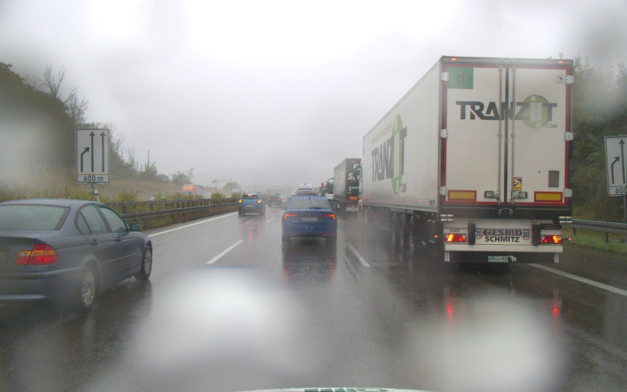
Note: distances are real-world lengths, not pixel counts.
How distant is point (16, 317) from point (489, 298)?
6.15m

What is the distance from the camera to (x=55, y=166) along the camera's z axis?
19822mm

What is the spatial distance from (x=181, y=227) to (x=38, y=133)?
283 inches

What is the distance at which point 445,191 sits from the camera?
396 inches

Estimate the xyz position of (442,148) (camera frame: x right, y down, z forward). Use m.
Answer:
(2.36, -0.81, 10.10)

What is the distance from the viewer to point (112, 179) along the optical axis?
2040cm

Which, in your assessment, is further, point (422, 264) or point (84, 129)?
point (84, 129)

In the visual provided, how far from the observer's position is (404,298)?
33.0ft

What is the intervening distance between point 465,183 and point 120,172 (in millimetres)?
14825

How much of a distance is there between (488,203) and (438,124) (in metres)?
1.71

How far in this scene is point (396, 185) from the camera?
1020cm

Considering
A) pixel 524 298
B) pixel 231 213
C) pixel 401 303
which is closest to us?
pixel 524 298

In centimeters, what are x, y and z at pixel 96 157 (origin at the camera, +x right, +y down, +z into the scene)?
(-854, -129, 2026)

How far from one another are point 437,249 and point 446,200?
0.90 metres

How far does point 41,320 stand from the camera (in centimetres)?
558

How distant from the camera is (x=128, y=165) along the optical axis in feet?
67.7

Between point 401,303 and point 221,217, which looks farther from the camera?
point 221,217

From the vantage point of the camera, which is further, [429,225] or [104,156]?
[104,156]

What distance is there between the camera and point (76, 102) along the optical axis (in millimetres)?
19938

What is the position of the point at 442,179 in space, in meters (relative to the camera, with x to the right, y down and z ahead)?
(2.36, -0.25, 10.11)

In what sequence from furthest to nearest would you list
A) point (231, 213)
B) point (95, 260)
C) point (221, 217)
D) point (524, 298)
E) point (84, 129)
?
point (231, 213) → point (221, 217) → point (84, 129) → point (524, 298) → point (95, 260)

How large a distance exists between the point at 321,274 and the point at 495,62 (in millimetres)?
8058

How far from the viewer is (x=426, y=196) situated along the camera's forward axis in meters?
10.2
